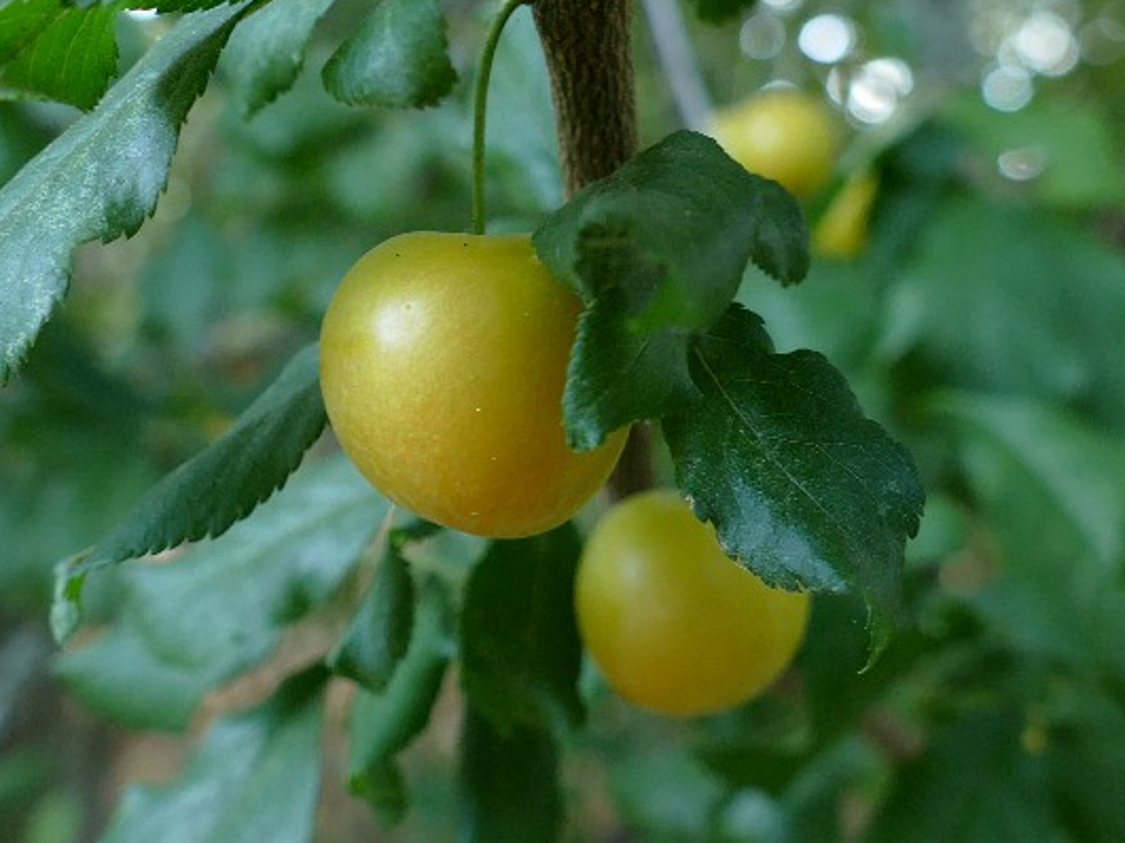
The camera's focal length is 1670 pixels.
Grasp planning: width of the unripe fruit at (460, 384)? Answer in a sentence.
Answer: Measured across, the unripe fruit at (460, 384) comes to 0.024 meters.
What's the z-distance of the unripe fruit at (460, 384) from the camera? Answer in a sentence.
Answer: The camera's distance to the unripe fruit at (460, 384) comes out to 0.121 meters.
